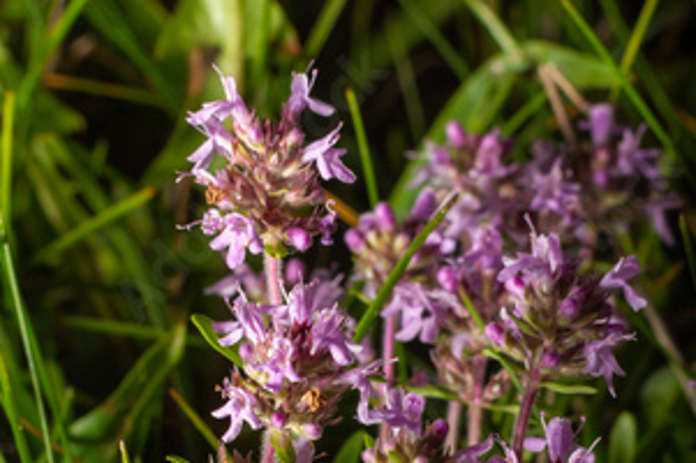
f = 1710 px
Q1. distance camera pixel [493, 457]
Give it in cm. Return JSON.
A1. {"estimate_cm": 20.3}

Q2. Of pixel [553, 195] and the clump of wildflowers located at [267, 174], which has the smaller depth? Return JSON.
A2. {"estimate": "clump of wildflowers located at [267, 174]"}

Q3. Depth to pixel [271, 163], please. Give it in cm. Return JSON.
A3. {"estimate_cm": 19.6}

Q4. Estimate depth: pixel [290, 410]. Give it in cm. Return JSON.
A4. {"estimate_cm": 19.3}

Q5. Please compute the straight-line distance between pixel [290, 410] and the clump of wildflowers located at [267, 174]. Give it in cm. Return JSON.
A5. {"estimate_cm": 2.8}

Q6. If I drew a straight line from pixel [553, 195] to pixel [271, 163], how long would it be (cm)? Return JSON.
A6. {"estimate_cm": 6.7}

